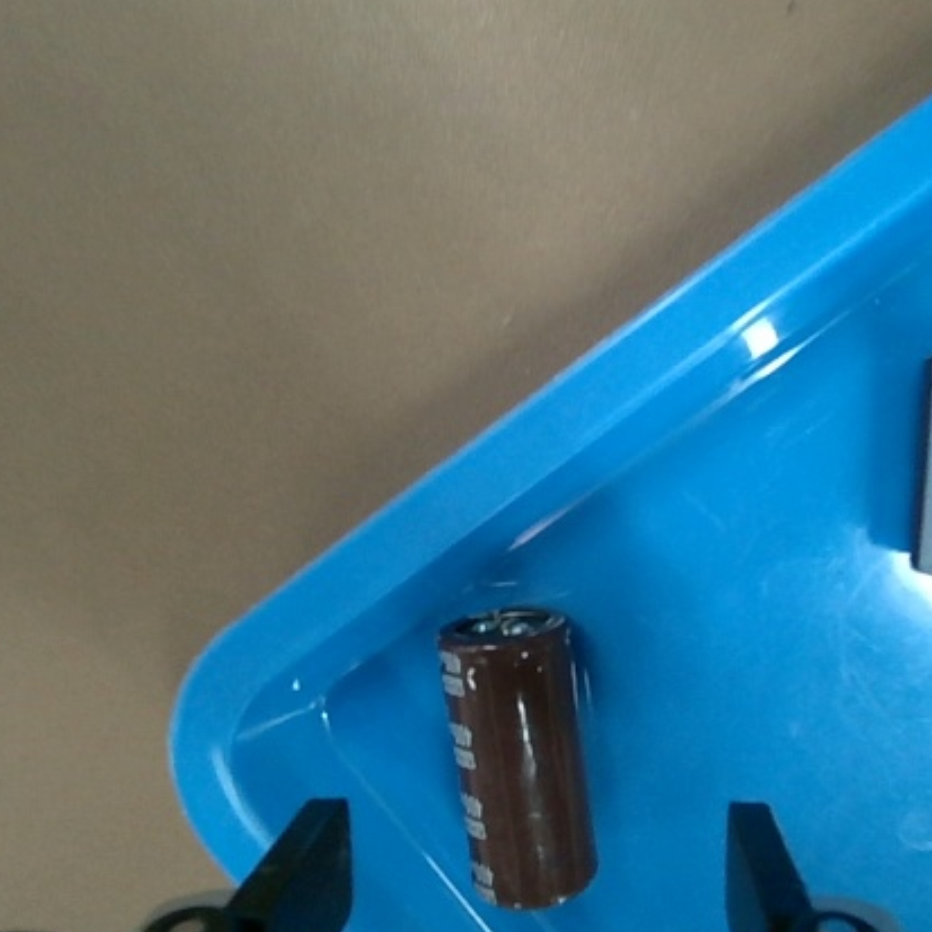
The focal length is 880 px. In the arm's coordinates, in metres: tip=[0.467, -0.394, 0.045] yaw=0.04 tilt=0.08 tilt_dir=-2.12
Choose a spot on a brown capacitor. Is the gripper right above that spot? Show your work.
Brown capacitor: pixel (520, 757)
Going straight down, the gripper lands at: (547, 814)
Error right in the picture ≈ -0.005 m
Error up in the picture ≈ 0.013 m
Picture right, in the arm's axes = (cos(yaw), sin(yaw)) = (cos(0.04), sin(0.04)) = (0.999, 0.040)
Picture up, in the arm's axes = (-sin(yaw), cos(yaw)) = (-0.040, 0.999)
Move = error right * picture right + error up * picture up = -0.005 * (0.999, 0.040) + 0.013 * (-0.040, 0.999) = (-0.006, 0.013) m
New position = tip + move = (0.467, -0.394) + (-0.006, 0.013) = (0.461, -0.381) m
Length of the move = sqrt((-0.006)^2 + 0.013^2) = 0.014 m
Lined up (within 0.02 m)? 0.014 < 0.02, so yes
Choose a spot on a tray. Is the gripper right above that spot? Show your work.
Tray: pixel (608, 391)
Going straight down, the gripper lands at: (547, 814)
Error right in the picture ≈ 0.015 m
Error up in the picture ≈ 0.088 m
Picture right, in the arm's axes = (cos(yaw), sin(yaw)) = (cos(0.04), sin(0.04)) = (0.999, 0.040)
Picture up, in the arm's axes = (-sin(yaw), cos(yaw)) = (-0.040, 0.999)
Move = error right * picture right + error up * picture up = 0.015 * (0.999, 0.040) + 0.088 * (-0.040, 0.999) = (0.011, 0.089) m
New position = tip + move = (0.467, -0.394) + (0.011, 0.089) = (0.478, -0.305) m
Length of the move = sqrt(0.011^2 + 0.089^2) = 0.090 m
Lined up (within 0.02 m)? 0.090 >= 0.02, so no
